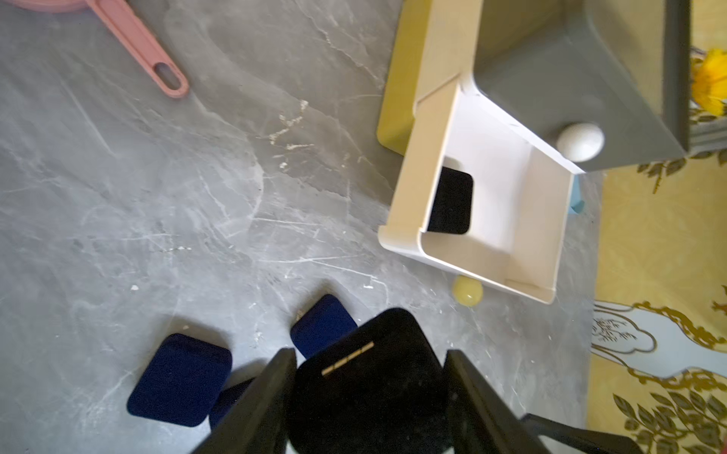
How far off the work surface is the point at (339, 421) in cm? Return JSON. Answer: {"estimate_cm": 20.0}
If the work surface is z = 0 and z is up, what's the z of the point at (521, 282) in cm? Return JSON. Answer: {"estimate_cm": 9.4}
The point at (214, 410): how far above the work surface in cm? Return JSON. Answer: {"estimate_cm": 1.5}
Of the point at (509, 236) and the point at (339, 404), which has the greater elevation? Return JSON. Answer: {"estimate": "point at (339, 404)"}
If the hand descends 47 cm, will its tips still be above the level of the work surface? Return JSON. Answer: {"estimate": false}
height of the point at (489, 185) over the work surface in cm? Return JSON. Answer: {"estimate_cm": 8.2}
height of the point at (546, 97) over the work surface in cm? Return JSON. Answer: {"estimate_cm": 17.4}
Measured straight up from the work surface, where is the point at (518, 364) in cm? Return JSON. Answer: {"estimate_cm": 0.0}
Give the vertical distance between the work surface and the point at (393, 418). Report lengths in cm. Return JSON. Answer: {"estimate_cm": 20.8}
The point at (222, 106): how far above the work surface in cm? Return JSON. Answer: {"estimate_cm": 0.0}
